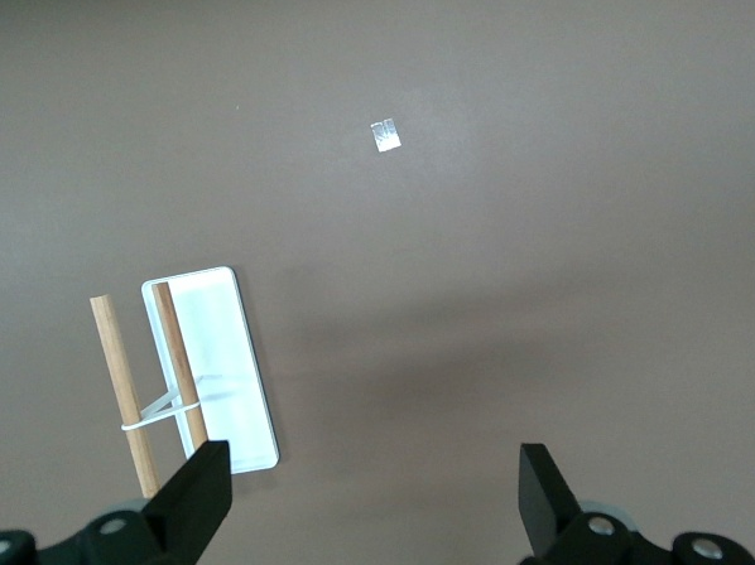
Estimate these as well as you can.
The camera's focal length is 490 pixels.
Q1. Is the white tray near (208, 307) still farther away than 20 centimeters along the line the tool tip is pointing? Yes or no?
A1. yes

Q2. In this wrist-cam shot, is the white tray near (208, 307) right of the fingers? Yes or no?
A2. no

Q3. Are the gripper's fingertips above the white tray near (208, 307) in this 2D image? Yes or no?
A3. no

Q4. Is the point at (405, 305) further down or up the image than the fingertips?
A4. up

